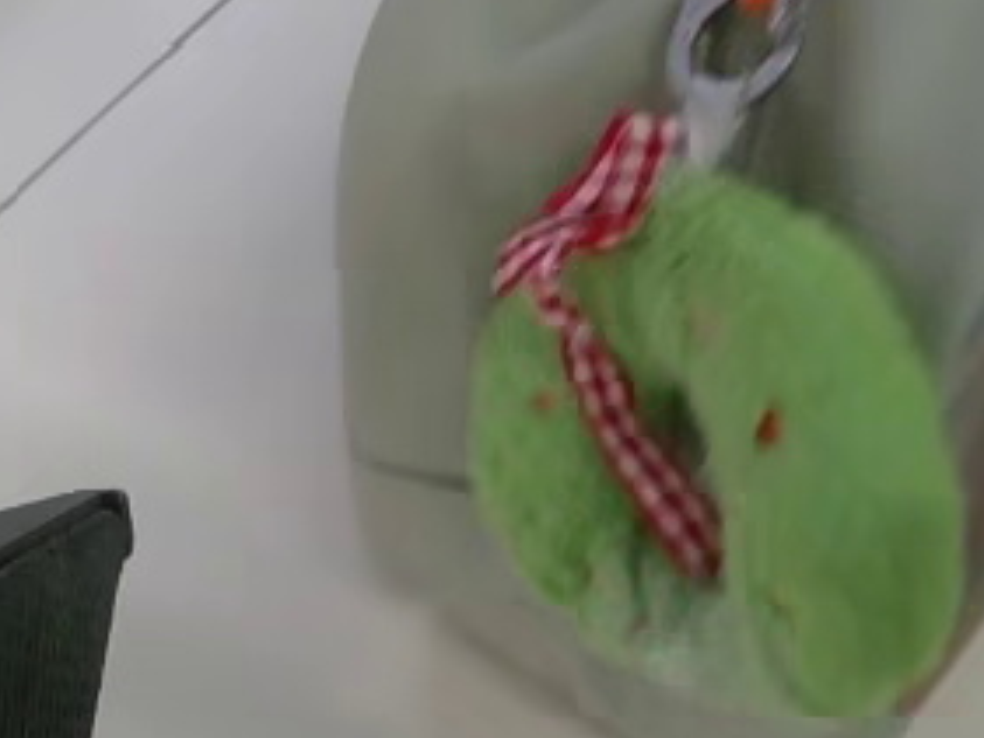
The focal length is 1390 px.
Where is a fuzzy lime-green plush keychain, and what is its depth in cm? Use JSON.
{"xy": [758, 334], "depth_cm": 12.3}
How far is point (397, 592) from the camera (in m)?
0.266
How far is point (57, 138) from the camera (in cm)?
35.0
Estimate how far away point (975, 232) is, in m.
0.129
